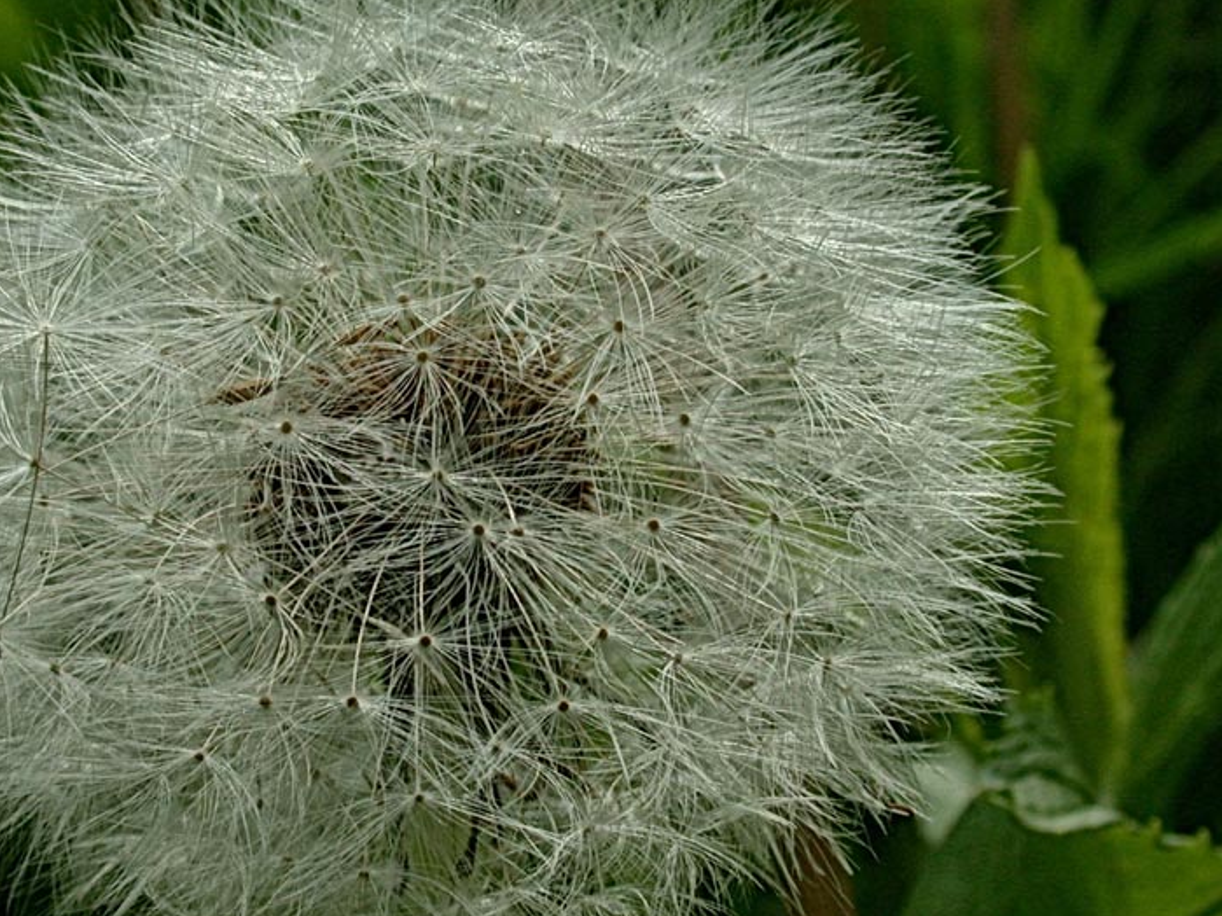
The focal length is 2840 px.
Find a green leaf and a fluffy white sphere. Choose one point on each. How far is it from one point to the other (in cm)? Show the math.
Green leaf: at (1081, 486), depth ~ 12.3 cm
Fluffy white sphere: at (425, 469), depth ~ 10.2 cm
Gap across the image ~ 2.8 cm
Depth gap = 12.3 - 10.2 = 2.1 cm
Straight-line distance = sqrt(gap across the image**2 + depth gap**2) = sqrt(2.8**2 + 2.1**2) = 3.5 cm
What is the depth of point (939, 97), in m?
0.153
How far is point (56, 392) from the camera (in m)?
0.105
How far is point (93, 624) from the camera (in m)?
0.103
